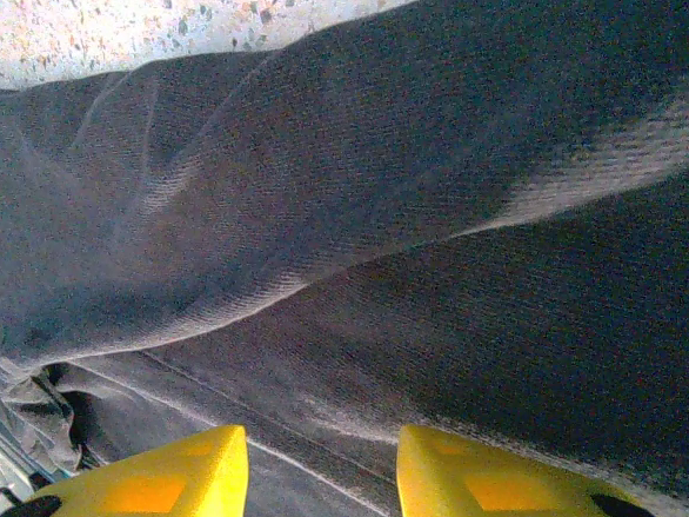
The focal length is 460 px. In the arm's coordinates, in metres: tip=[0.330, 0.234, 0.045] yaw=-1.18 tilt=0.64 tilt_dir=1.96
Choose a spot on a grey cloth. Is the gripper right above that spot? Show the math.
Grey cloth: pixel (410, 214)
Spot straight below the gripper: (362, 402)
Gap right in the image ≈ 0.010 m
Gap up in the image ≈ 0.048 m
Image right, in the arm's axes = (cos(yaw), sin(yaw)) = (cos(-1.18), sin(-1.18)) = (0.381, -0.925)
Image up, in the arm's axes = (-sin(yaw), cos(yaw)) = (0.925, 0.381)
Move = gap right × image right + gap up × image up = 0.010 × (0.381, -0.925) + 0.048 × (0.925, 0.381) = (0.048, 0.009) m
Goal = tip + move = (0.330, 0.234) + (0.048, 0.009) = (0.378, 0.243) m
Distance to move = √(0.048² + 0.009²) = 0.049 m
Lined up (within 0.02 m)? 0.049 ≥ 0.02, so no
